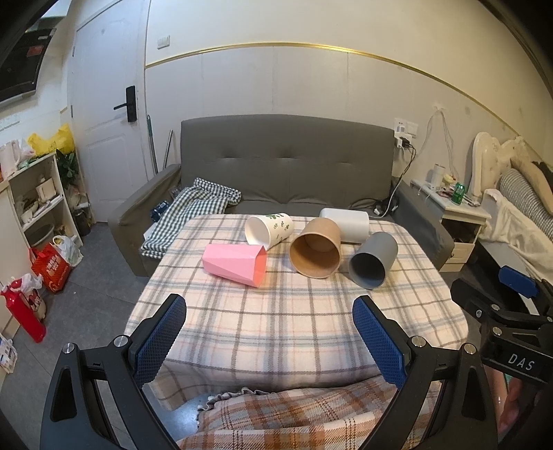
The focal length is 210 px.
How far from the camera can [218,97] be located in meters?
0.962

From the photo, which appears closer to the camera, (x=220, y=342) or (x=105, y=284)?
(x=220, y=342)

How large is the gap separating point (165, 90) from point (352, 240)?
128.4 cm

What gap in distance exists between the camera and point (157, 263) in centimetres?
74.9

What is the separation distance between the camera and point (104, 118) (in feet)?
3.318

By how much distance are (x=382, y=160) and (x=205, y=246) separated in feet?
3.226

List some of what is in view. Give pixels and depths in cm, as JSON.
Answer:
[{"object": "pink faceted cup", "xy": [235, 265], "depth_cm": 31.8}, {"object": "plaid blanket", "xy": [297, 415], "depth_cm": 15.0}, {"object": "brown paper cup", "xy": [316, 248], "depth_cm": 40.1}, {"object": "checked cloth", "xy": [190, 211], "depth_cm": 87.6}, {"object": "white leaf-print cup", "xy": [270, 230], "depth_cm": 38.4}, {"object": "grey cup", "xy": [372, 265], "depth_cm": 36.3}]

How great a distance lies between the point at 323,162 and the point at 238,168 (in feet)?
1.423

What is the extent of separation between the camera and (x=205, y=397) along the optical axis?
25.1cm

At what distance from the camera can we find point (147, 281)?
3.300ft

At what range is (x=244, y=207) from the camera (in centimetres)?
103.0

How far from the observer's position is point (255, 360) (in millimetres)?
232

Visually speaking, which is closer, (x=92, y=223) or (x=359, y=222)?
(x=359, y=222)

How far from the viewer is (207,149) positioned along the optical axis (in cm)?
102.2

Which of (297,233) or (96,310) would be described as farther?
(96,310)

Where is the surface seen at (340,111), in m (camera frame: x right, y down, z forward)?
(0.384, -0.668, 0.949)

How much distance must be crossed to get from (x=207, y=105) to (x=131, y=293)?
43.34 inches

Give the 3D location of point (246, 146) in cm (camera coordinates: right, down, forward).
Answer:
(-11.1, -45.5, 100.1)
